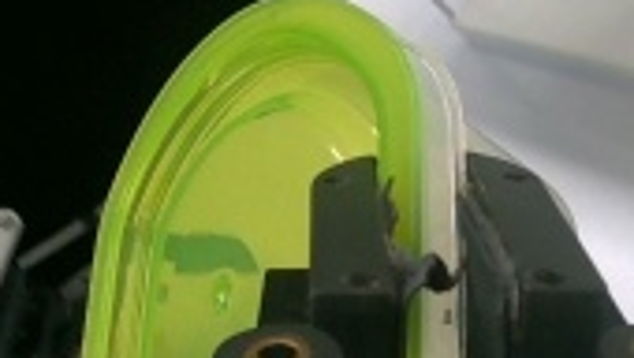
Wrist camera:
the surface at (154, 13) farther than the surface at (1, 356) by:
0.84 m
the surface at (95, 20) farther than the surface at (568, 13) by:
0.79 m
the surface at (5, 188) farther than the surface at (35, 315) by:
0.83 m
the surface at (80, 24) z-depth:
1.13 m
